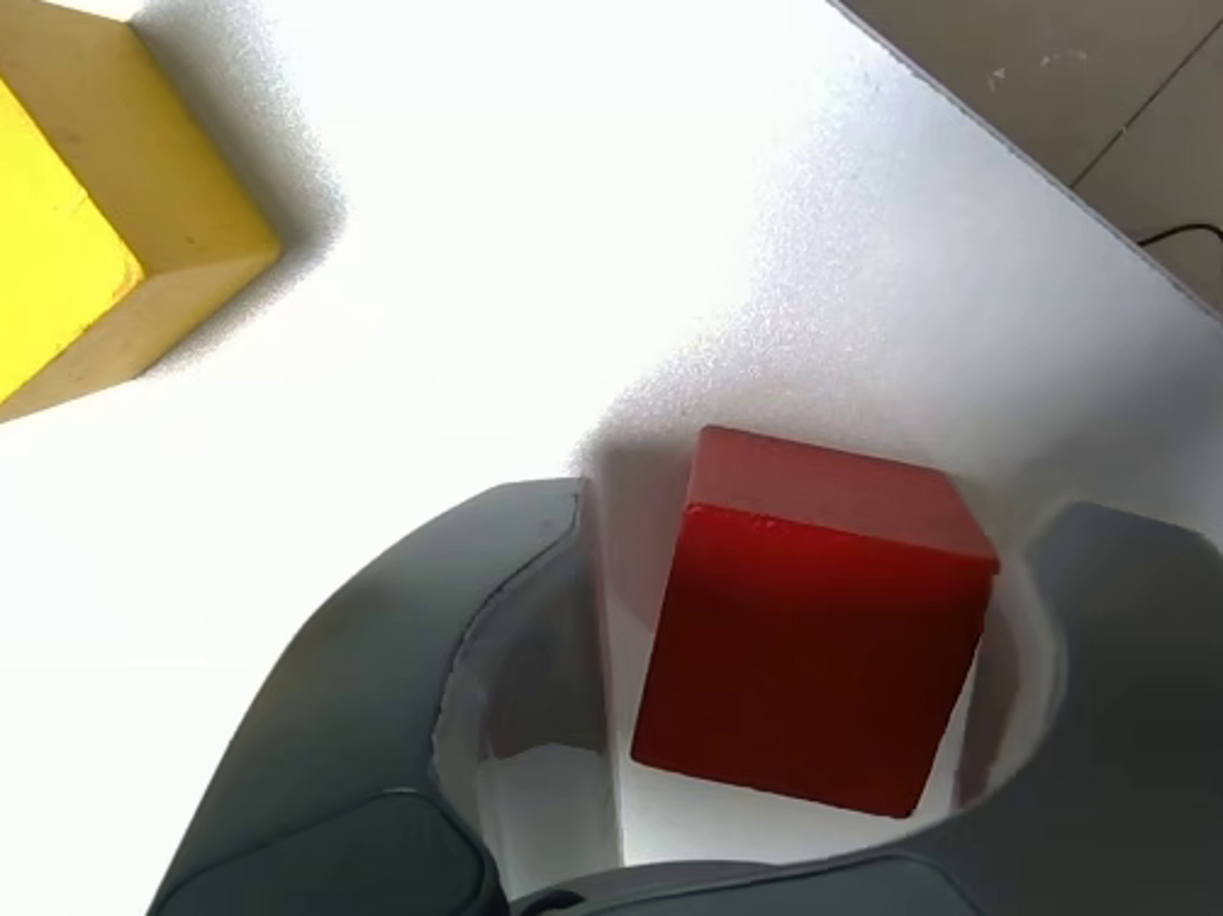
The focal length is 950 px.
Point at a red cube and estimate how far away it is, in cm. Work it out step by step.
Pixel: (819, 629)
Endpoints: (665, 592), (972, 657)
Size in pixels = sqrt((972 - 665)**2 + (657 - 592)**2) = 314 px
True size ~ 4.0 cm
Depth = focal length * true size / size in pixels = 950 * 4.0 / 314 = 12.1 cm
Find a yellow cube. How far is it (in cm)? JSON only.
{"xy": [23, 200], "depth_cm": 11.5}
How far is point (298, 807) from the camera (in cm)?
7.5
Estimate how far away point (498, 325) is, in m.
0.152
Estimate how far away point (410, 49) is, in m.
0.138
